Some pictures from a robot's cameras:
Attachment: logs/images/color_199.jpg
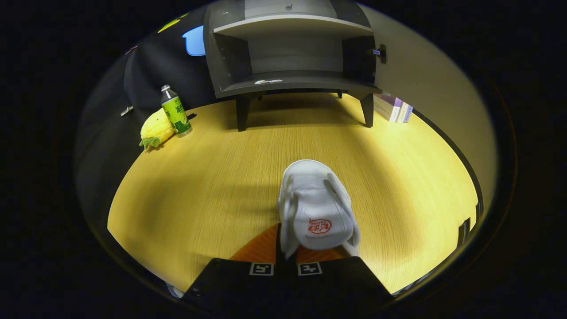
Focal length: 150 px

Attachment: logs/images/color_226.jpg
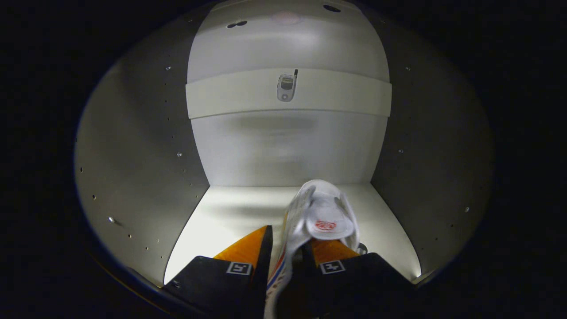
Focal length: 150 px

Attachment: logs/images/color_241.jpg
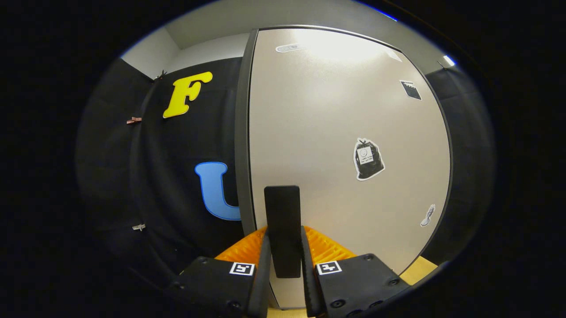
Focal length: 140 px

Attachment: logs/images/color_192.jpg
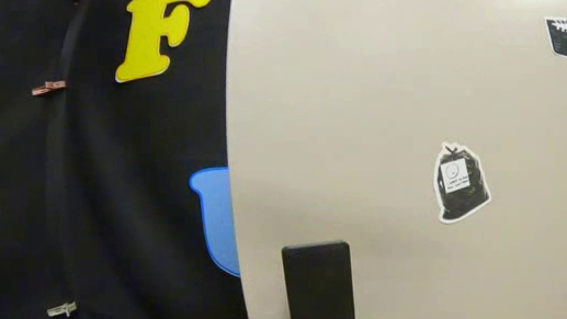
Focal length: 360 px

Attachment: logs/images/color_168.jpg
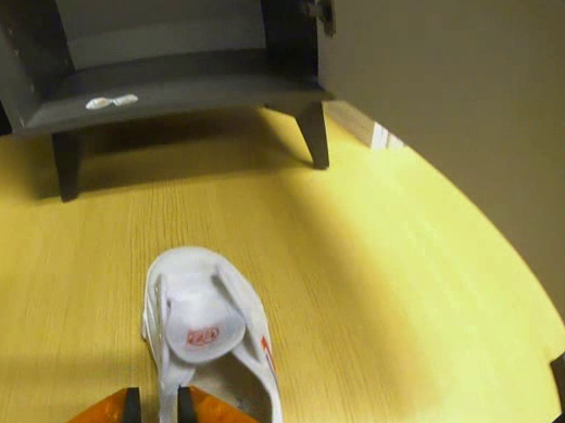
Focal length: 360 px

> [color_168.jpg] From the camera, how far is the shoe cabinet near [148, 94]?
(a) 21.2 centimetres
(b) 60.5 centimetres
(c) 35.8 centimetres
(c) 35.8 centimetres
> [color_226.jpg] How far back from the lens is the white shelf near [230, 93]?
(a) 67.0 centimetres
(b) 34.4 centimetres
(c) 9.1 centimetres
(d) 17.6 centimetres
(d) 17.6 centimetres
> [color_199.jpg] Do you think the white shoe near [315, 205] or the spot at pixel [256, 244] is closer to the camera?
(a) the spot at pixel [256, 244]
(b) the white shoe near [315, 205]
(a) the spot at pixel [256, 244]
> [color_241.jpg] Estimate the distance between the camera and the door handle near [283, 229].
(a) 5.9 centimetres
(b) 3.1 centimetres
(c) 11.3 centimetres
(c) 11.3 centimetres
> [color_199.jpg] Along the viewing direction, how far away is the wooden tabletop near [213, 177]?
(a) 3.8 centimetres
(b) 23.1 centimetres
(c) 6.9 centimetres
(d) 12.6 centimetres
(b) 23.1 centimetres
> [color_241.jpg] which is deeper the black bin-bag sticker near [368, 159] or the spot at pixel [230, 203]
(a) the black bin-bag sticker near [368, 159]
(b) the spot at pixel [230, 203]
(b) the spot at pixel [230, 203]
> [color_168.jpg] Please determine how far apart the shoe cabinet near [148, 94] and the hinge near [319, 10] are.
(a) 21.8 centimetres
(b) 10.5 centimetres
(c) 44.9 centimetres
(a) 21.8 centimetres
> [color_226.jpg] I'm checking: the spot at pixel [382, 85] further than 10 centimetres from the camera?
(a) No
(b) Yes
(b) Yes
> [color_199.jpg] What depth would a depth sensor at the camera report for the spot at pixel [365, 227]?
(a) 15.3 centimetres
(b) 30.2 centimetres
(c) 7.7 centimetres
(a) 15.3 centimetres
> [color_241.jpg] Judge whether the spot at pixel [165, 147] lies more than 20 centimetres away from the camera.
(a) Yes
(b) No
(a) Yes
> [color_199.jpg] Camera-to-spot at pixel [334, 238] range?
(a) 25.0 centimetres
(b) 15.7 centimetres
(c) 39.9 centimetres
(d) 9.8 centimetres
(d) 9.8 centimetres
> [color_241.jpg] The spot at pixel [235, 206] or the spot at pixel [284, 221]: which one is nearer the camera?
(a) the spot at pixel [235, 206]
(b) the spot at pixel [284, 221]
(b) the spot at pixel [284, 221]
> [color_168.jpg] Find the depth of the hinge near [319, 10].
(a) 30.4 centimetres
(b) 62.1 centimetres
(a) 30.4 centimetres
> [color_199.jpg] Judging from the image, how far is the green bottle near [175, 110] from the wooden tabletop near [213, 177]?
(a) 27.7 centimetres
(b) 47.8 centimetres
(a) 27.7 centimetres
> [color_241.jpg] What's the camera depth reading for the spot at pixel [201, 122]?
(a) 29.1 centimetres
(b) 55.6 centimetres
(b) 55.6 centimetres
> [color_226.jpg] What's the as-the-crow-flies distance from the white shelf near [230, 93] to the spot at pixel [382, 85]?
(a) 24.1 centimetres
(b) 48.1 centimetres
(a) 24.1 centimetres
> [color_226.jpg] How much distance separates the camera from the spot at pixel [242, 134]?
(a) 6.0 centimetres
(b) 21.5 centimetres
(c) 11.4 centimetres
(b) 21.5 centimetres
